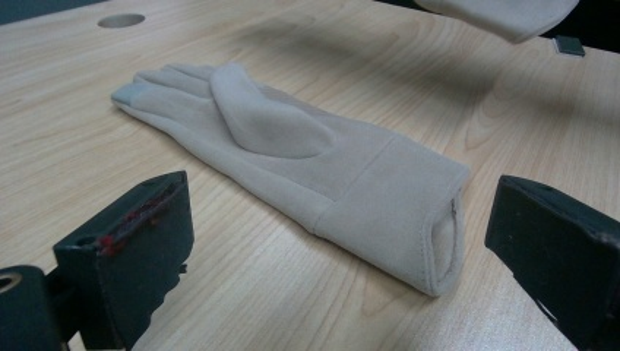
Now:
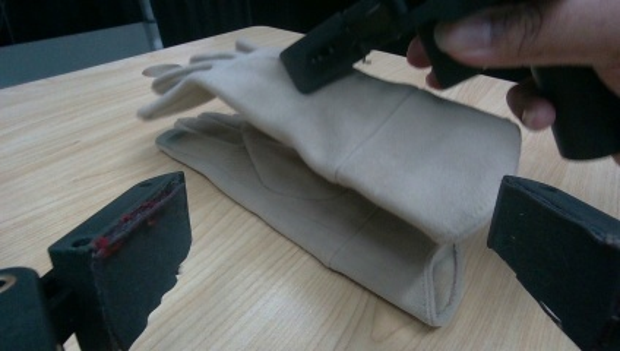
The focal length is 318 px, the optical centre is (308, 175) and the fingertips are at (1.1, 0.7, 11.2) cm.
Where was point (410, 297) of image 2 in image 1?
[406, 264]
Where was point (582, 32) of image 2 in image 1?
out of view
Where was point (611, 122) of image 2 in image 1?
out of view
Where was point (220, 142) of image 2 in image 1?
[186, 97]
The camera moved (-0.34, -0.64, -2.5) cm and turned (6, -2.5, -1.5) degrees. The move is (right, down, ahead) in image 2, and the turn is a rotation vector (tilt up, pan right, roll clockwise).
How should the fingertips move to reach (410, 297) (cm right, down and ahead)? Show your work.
In image 1: (406, 264)
Lens distortion: small
Without the rotation = (406, 264) rotated by (-6, 2.5, 1.5) degrees = (422, 306)
Disparity in x = 422 - 410 = 12 px
Pixels from centre = 422 - 308 = 114 px
Depth = (focal length × move right - pixels from centre × move ahead) / disparity = (318 × (-0.34) - 114 × (-2.5)) / 12 = (-108.12 - (-285)) / 12 = 176.88 / 12 = 14.7 cm
Right of the camera = (x - centre x) × depth / focal length = (410 - 308) × 14.7 / 318 = 4.7 cm
Down from the camera = (y - centre y) × depth / focal length = (297 - 175) × 14.7 / 318 = 5.6 cm
Offset = (right, down, depth) - fingertips = (4.7, 5.6, 14.7) - (1.1, 0.7, 11.2) = (3.6, 4.9, 3.5) cm
Is that point where the fingertips would close? no
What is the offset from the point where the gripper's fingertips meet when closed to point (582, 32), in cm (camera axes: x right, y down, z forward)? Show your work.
In image 1: out of view, so can't triangulate
Depth by eye ≈ 10.2 cm
Right of the camera = (x - centre x) × depth / focal length = (582 - 308) × 10.2 / 318 = 8.8 cm
Down from the camera = (y - centre y) × depth / focal length = (32 - 175) × 10.2 / 318 = -4.6 cm
Offset = (right, down, depth) - fingertips = (8.8, -4.6, 10.2) - (1.1, 0.7, 11.2) = (7.7, -5.3, -1.0) cm
Is that point where the fingertips would close? no
